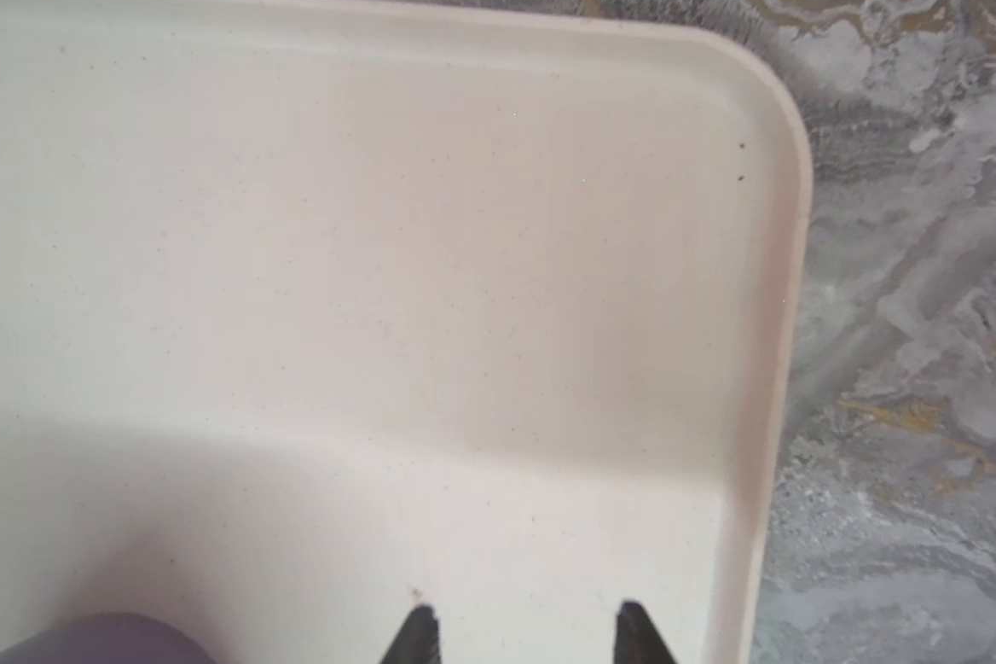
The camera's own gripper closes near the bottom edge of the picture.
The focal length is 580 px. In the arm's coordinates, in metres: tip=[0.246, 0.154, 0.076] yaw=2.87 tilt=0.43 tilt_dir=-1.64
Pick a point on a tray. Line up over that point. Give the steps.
Tray: at (259, 317)
Spot straight below the gripper: (538, 496)
Error right in the picture ~ -0.077 m
Error up in the picture ~ 0.046 m
Picture right, in the arm's axes = (cos(yaw), sin(yaw)) = (cos(2.87), sin(2.87)) = (-0.963, 0.268)
Picture up, in the arm's axes = (-sin(yaw), cos(yaw)) = (-0.268, -0.963)
Move = error right * picture right + error up * picture up = -0.077 * (-0.963, 0.268) + 0.046 * (-0.268, -0.963) = (0.062, -0.065) m
Goal = tip + move = (0.246, 0.154) + (0.062, -0.065) = (0.308, 0.089) m
Length of the move = sqrt(0.062**2 + (-0.065)**2) = 0.090 m
Already lined up (within 0.02 m)? 0.090 >= 0.02, so no
